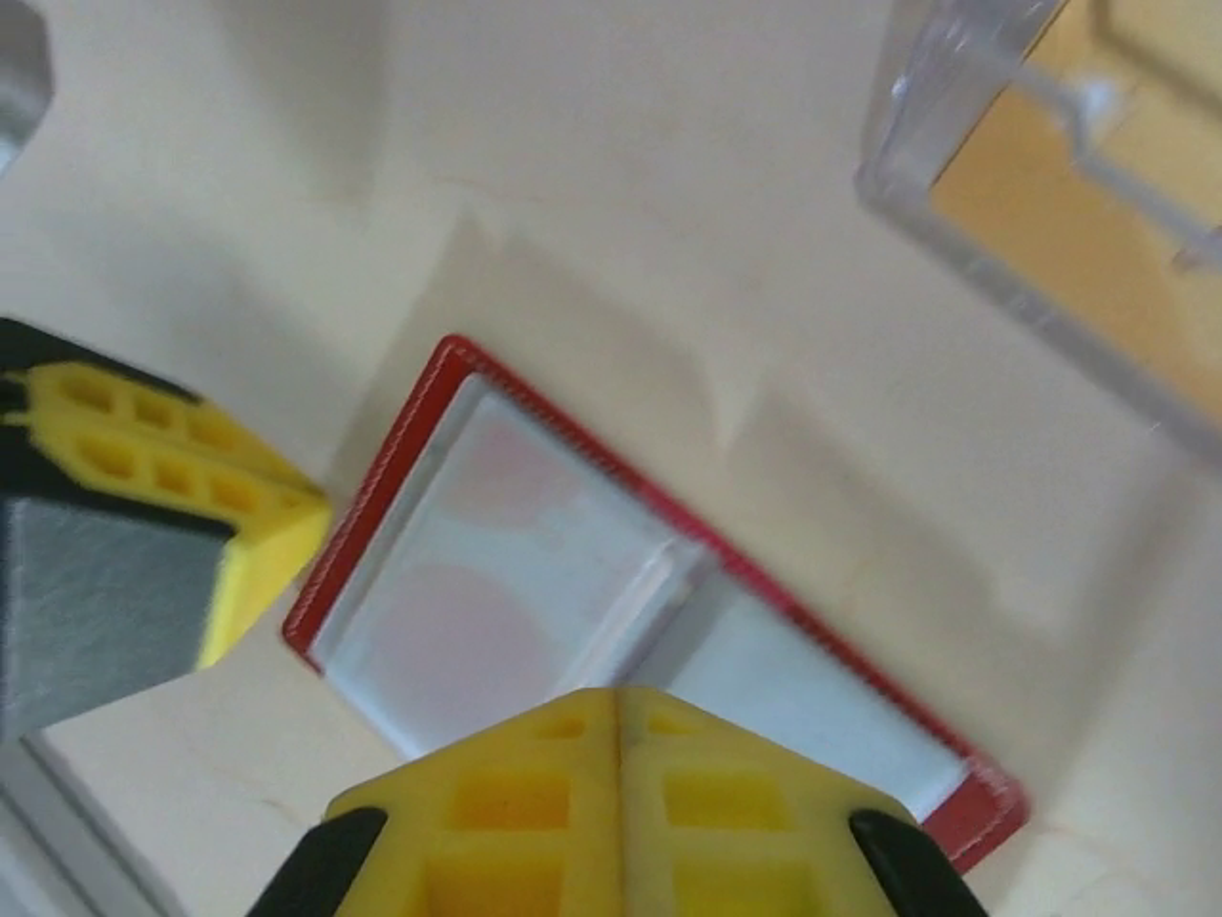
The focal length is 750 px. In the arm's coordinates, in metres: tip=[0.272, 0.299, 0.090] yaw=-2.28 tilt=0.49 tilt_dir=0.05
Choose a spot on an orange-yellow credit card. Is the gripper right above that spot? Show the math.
Orange-yellow credit card: at (1089, 239)
Going straight down, the gripper lands at: (730, 581)
Offset right in the picture ≈ 0.060 m
Offset up in the picture ≈ 0.066 m
Picture right, in the arm's axes = (cos(yaw), sin(yaw)) = (cos(-2.28), sin(-2.28)) = (-0.651, -0.759)
Picture up, in the arm's axes = (-sin(yaw), cos(yaw)) = (0.759, -0.651)
Move = offset right * picture right + offset up * picture up = 0.060 * (-0.651, -0.759) + 0.066 * (0.759, -0.651) = (0.011, -0.089) m
New position = tip + move = (0.272, 0.299) + (0.011, -0.089) = (0.283, 0.210) m
Length of the move = sqrt(0.011^2 + (-0.089)^2) = 0.090 m
Lined up (within 0.02 m)? 0.090 >= 0.02, so no
